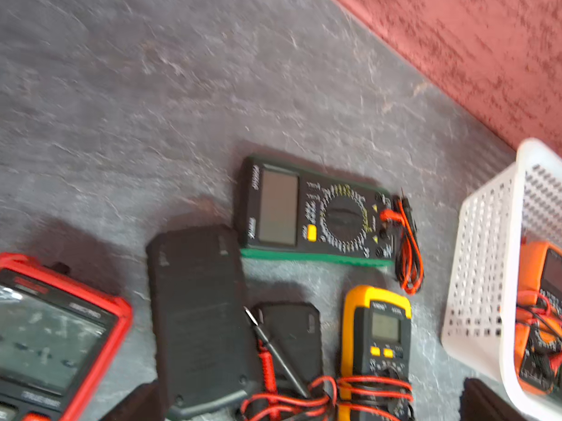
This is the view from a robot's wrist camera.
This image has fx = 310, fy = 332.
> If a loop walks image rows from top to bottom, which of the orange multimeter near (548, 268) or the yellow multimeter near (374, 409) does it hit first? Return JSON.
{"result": "the orange multimeter"}
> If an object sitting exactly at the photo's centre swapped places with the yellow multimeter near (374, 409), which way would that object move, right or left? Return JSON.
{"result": "right"}
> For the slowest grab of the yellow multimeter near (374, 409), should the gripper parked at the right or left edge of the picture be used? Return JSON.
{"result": "left"}
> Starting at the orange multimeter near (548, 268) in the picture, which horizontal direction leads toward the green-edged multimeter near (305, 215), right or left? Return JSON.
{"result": "left"}
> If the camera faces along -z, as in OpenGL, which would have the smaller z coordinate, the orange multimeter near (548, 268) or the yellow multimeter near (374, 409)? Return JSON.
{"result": "the orange multimeter"}
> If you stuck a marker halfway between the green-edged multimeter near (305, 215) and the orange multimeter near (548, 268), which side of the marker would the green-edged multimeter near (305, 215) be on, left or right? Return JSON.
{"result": "left"}
